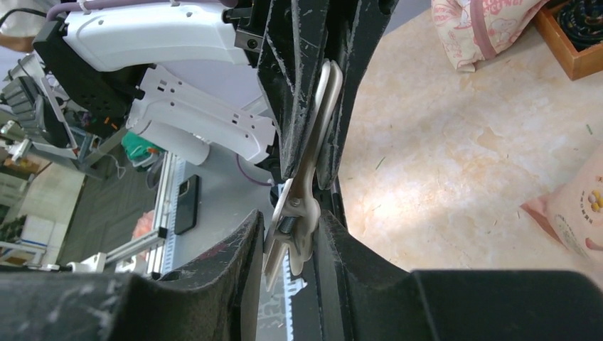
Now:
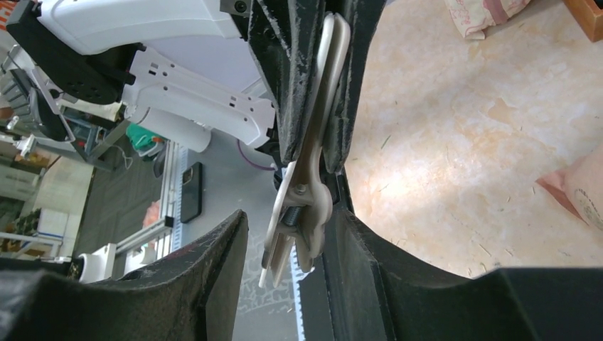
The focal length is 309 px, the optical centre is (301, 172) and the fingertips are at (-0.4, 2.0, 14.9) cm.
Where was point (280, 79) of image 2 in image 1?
[283, 108]
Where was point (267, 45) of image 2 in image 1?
[273, 77]
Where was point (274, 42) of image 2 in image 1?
[279, 76]
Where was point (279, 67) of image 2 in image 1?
[282, 98]
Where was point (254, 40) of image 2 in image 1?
[262, 72]
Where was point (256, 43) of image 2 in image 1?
[263, 75]
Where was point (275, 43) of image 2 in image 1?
[280, 76]
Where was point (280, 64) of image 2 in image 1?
[283, 95]
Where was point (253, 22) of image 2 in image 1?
[262, 58]
